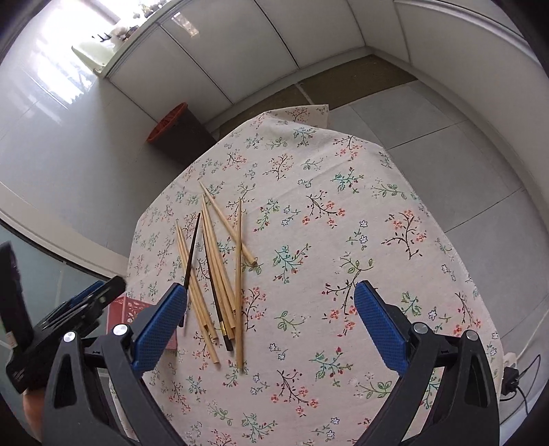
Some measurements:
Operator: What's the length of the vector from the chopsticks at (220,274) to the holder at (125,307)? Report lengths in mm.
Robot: 151 mm
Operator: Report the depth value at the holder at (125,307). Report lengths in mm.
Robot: 229 mm
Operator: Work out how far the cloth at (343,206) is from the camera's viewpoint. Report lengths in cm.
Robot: 24.5 cm
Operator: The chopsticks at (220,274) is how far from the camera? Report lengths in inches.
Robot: 11.5 in
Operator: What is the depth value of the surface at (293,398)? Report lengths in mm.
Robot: 171 mm
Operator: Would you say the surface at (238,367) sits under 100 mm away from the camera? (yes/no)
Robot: No
